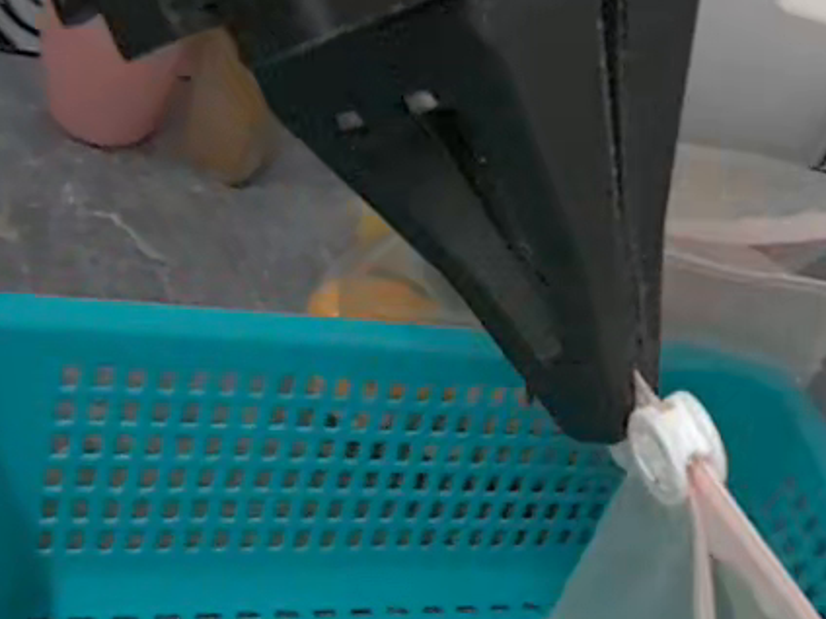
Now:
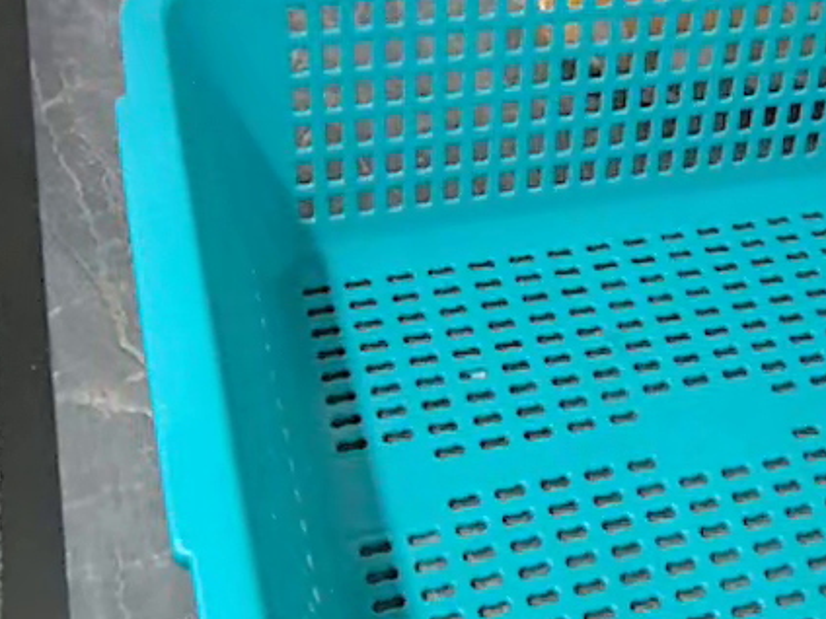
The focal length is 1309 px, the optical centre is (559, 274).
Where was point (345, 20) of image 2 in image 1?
[118, 381]
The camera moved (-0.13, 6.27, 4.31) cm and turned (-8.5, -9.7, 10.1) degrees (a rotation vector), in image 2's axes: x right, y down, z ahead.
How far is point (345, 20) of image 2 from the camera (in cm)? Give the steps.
Match in image 1: (118, 381)
Lens distortion: small, but non-square pixels can throw off triangulation
Depth by eye: about 42.6 cm
